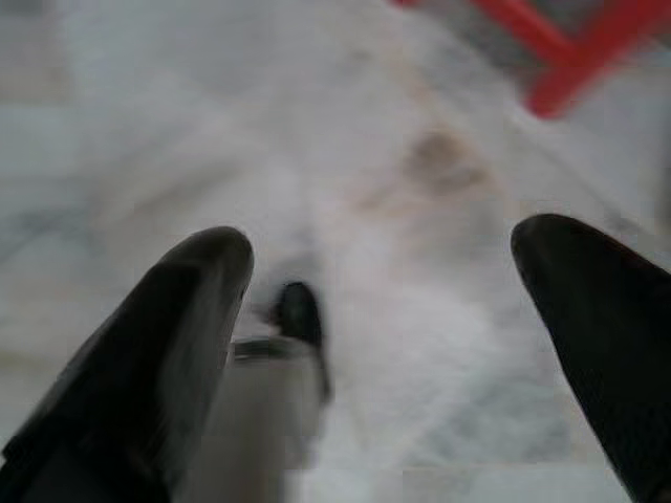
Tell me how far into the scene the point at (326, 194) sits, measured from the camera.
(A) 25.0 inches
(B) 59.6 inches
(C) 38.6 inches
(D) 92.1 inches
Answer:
A
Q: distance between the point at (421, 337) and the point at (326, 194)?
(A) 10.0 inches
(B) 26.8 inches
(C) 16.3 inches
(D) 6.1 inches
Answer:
A
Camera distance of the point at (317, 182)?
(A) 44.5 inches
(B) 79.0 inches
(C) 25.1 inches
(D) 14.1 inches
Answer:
C
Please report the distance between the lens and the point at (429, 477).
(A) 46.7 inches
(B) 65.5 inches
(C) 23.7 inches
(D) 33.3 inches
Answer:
C
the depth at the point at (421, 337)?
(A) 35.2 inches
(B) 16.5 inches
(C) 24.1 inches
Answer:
C
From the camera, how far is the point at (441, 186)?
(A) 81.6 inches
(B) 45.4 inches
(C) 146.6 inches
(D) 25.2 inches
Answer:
D
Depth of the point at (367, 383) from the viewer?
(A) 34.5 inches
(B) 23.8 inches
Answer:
B
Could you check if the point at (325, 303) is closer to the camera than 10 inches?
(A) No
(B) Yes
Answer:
A
